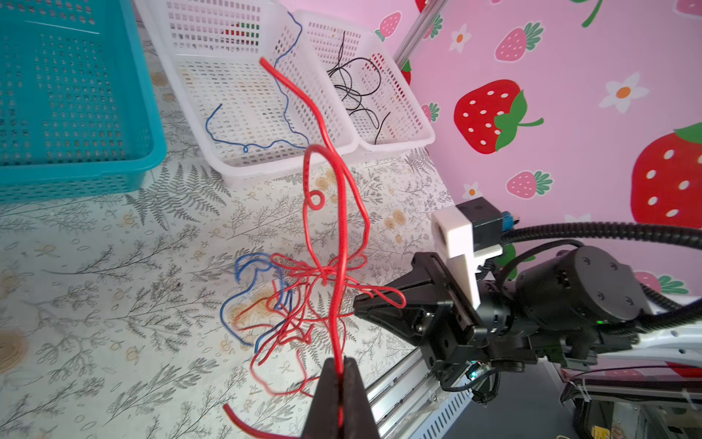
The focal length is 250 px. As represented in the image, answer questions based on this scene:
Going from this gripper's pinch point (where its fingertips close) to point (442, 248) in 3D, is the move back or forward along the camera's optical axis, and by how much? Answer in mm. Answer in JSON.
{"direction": "forward", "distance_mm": 122}

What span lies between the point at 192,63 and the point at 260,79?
0.413 ft

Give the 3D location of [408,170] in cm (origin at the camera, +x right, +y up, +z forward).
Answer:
(18.6, 15.5, 67.7)

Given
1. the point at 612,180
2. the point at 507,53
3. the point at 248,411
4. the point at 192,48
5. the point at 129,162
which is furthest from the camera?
the point at 507,53

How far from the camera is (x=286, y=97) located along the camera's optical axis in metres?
0.538

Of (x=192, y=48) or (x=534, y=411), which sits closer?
(x=192, y=48)

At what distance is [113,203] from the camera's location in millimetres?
332

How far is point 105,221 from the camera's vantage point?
0.321m

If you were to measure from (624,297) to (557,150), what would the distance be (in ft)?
1.682

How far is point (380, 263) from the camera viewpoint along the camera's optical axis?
0.510 meters

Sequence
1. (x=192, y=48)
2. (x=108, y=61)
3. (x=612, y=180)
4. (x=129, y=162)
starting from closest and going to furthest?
(x=129, y=162)
(x=108, y=61)
(x=192, y=48)
(x=612, y=180)

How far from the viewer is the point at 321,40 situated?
0.597 meters

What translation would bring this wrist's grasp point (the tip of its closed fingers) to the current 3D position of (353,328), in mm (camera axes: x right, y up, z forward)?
(22, -108, 334)

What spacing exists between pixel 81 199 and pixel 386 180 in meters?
0.546

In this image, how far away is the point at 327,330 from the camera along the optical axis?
40.5 centimetres

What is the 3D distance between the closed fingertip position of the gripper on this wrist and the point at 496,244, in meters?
0.174

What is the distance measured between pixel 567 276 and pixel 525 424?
1.720ft

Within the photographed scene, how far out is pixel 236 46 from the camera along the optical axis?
50.5cm

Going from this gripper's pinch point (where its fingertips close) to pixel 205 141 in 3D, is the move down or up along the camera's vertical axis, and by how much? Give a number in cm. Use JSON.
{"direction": "up", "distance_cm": 15.8}

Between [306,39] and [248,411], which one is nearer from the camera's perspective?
[248,411]

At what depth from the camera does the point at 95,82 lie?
0.375 meters

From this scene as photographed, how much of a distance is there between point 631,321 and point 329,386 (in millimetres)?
252

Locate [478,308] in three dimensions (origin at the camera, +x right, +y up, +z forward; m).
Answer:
(0.131, -0.070, 0.234)

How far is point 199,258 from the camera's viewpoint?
0.357m

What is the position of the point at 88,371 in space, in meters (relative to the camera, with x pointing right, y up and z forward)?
(-0.275, -0.142, 0.266)

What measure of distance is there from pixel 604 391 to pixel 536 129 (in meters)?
0.600

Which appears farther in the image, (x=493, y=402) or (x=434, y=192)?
(x=434, y=192)
